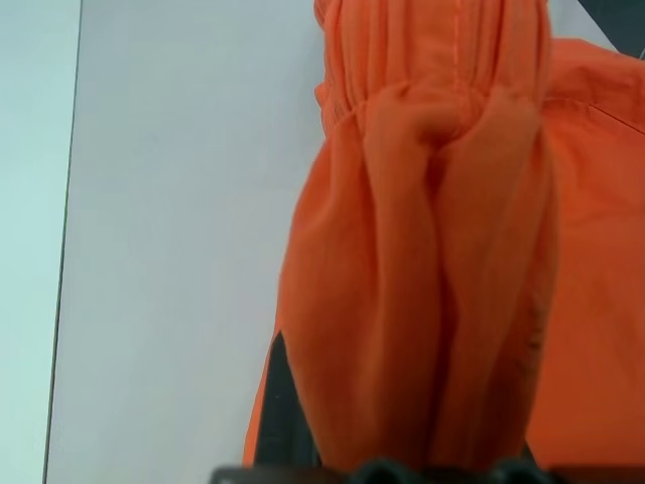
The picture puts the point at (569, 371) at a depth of 14.4cm.
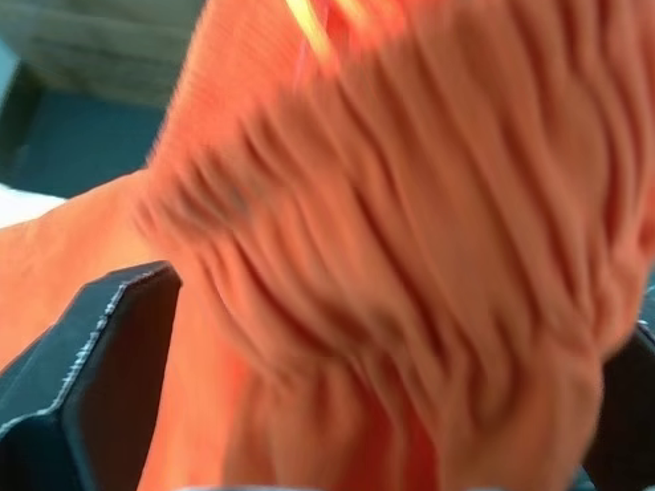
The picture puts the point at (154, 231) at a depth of 8.1cm.
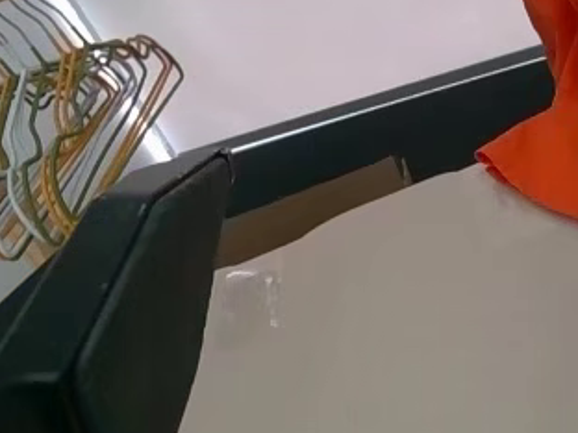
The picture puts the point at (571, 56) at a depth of 57.3cm.
